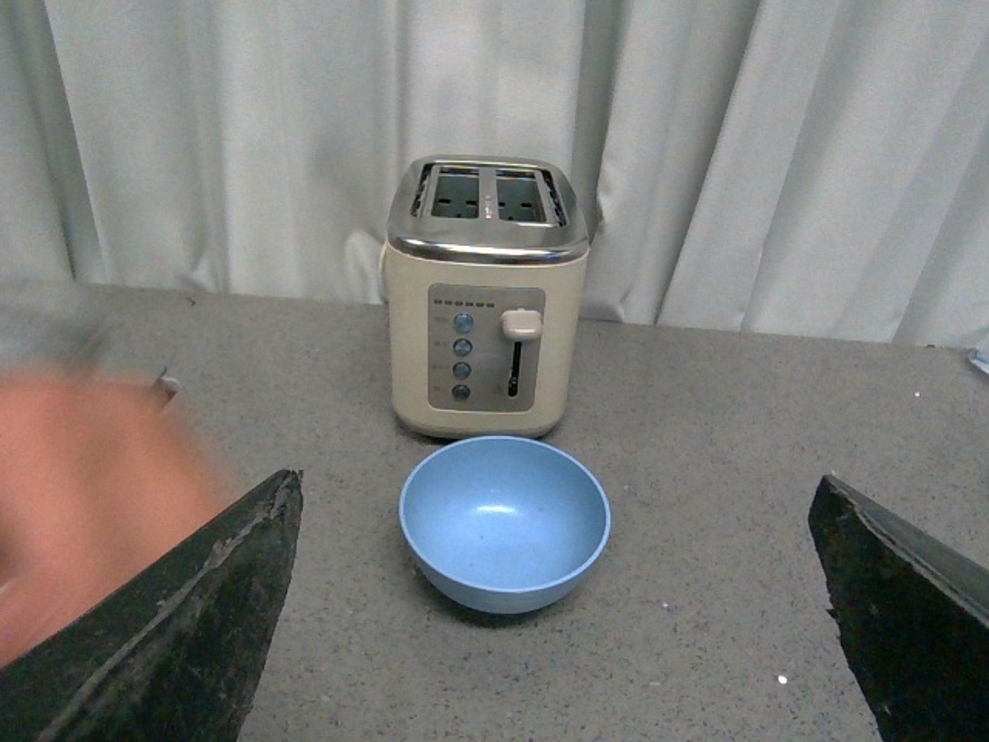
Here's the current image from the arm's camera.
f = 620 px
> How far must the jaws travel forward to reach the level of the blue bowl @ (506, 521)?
25.8 centimetres
